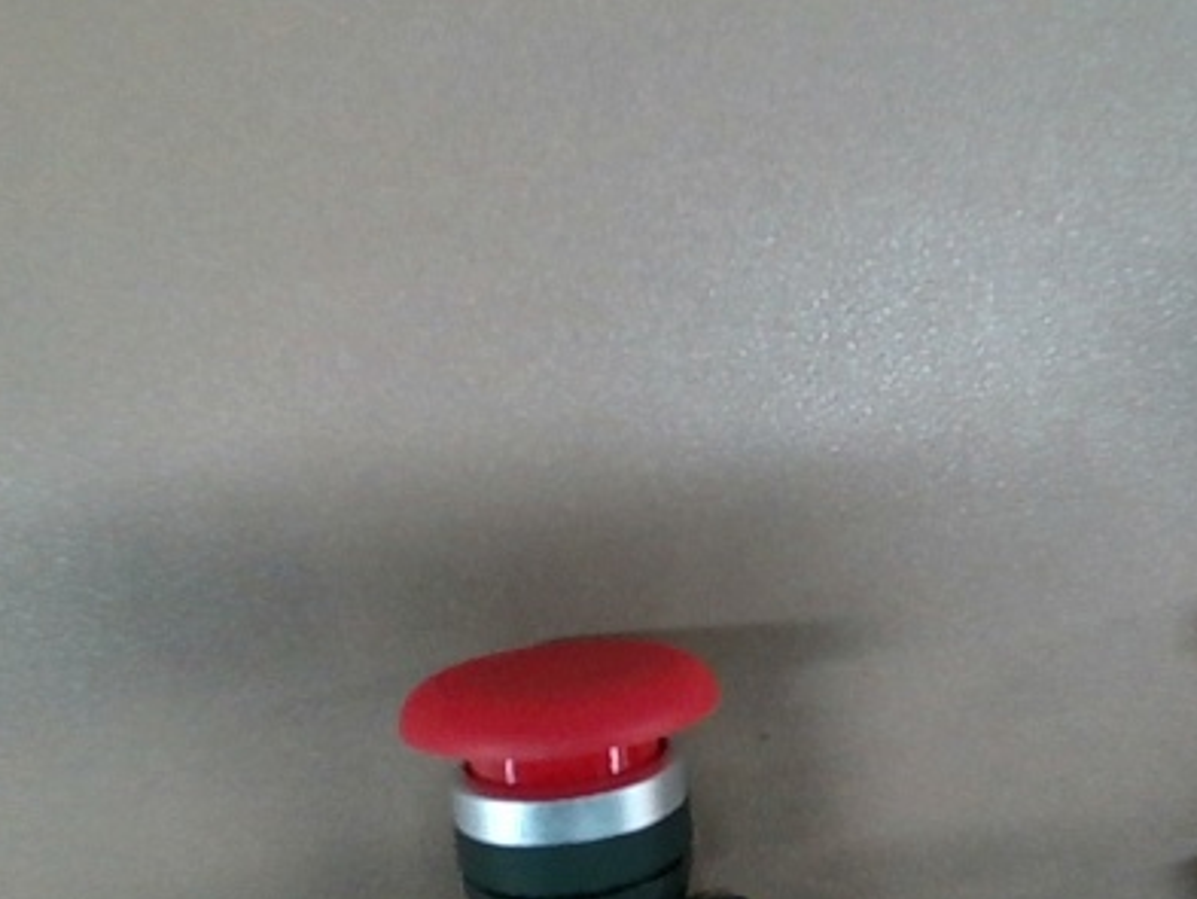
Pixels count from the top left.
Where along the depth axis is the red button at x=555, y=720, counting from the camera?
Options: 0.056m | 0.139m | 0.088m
0.139m

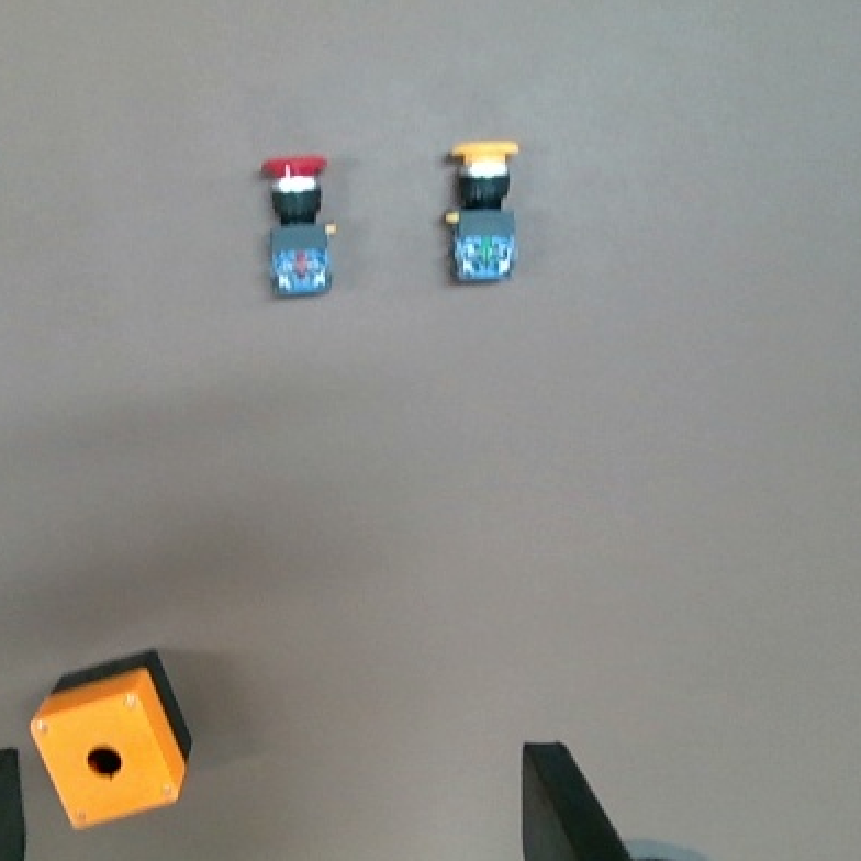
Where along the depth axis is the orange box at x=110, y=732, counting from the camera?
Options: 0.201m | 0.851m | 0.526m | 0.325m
0.526m

